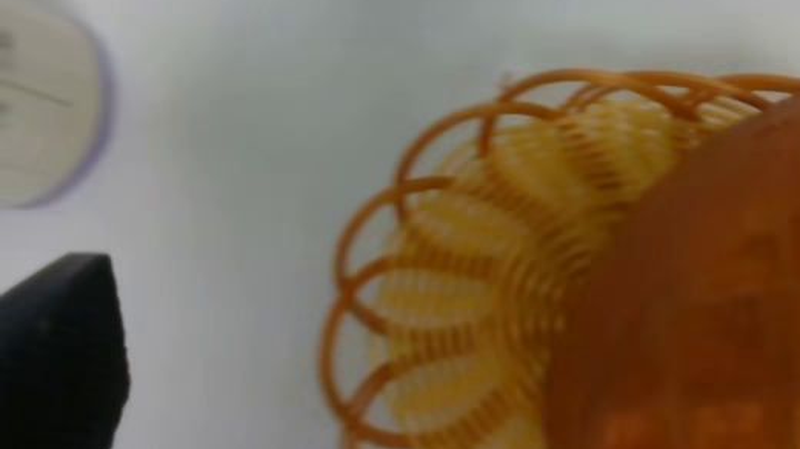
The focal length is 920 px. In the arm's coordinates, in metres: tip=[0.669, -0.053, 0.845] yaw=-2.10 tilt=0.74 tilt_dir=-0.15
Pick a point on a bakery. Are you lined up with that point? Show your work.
Bakery: at (753, 288)
Going straight down, the gripper lands at: (620, 344)
Offset right in the picture ≈ 0.025 m
Offset up in the picture ≈ 0.010 m
Picture right, in the arm's axes = (cos(yaw), sin(yaw)) = (cos(-2.10), sin(-2.10)) = (-0.505, -0.863)
Picture up, in the arm's axes = (-sin(yaw), cos(yaw)) = (0.863, -0.505)
Move = offset right × picture right + offset up × picture up = 0.025 × (-0.505, -0.863) + 0.010 × (0.863, -0.505) = (-0.004, -0.027) m
New position = tip + move = (0.669, -0.053) + (-0.004, -0.027) = (0.665, -0.080) m
Length of the move = √((-0.004)² + (-0.027)²) = 0.027 m
Lined up (within 0.02 m)? 0.027 ≥ 0.02, so no
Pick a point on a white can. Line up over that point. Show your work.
White can: at (46, 103)
Going straight down, the gripper lands at: (620, 344)
Offset right in the picture ≈ -0.180 m
Offset up in the picture ≈ 0.076 m
Picture right, in the arm's axes = (cos(yaw), sin(yaw)) = (cos(-2.10), sin(-2.10)) = (-0.505, -0.863)
Picture up, in the arm's axes = (-sin(yaw), cos(yaw)) = (0.863, -0.505)
Move = offset right × picture right + offset up × picture up = -0.180 × (-0.505, -0.863) + 0.076 × (0.863, -0.505) = (0.156, 0.117) m
New position = tip + move = (0.669, -0.053) + (0.156, 0.117) = (0.825, 0.064) m
Length of the move = √(0.156² + 0.117²) = 0.195 m
Lined up already (within 0.02 m)? 0.195 ≥ 0.02, so no
